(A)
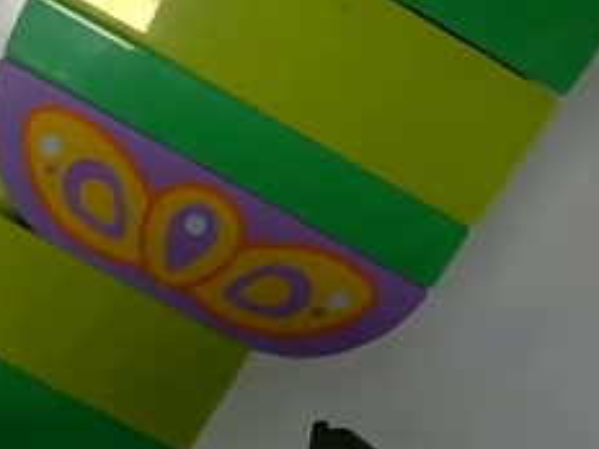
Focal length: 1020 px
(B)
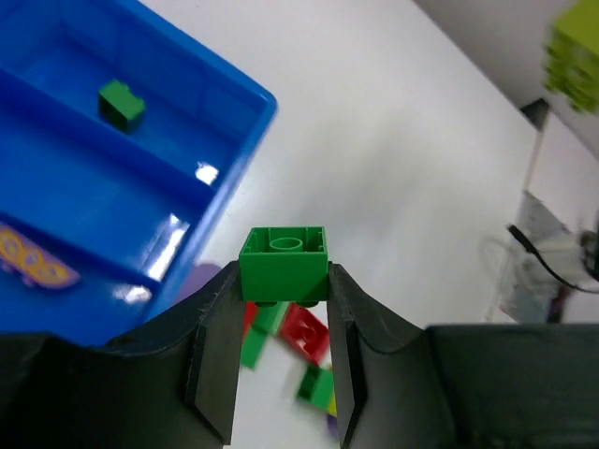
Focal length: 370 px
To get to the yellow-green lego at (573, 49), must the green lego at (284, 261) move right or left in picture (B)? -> right
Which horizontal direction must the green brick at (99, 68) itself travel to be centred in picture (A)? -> right
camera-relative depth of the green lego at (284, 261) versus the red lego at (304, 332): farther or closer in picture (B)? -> closer
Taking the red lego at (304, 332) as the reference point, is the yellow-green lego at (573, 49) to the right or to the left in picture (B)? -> right
